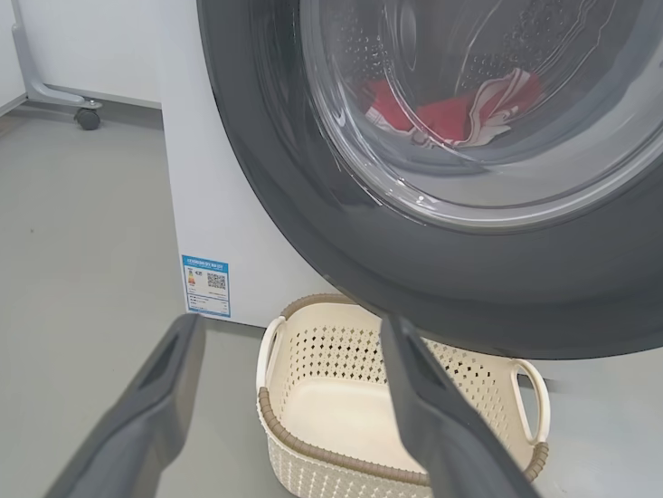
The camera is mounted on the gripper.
[request] Less than 8 inches from the camera: is that where the washing machine at (211,163) is?
[reply] nope
[request] For this image, determine the depth of pixel (168,272). Roughly is fine.
[reply] The image puts pixel (168,272) at a depth of 27 inches.
[request] How far from the camera would you say pixel (285,162) is? Roughly is fine.
[reply] In camera coordinates, pixel (285,162) has a depth of 16 inches.
[request] Is the gap between the camera and pixel (108,17) smaller than 50 inches?
[reply] yep
[request] Tell me the distance between the camera and pixel (559,61). Roughly is fine.
[reply] The depth at pixel (559,61) is 16 inches.
[request] How much distance separates the camera from pixel (80,306)? Roughly is fine.
[reply] The estimated depth of pixel (80,306) from the camera is 24 inches.
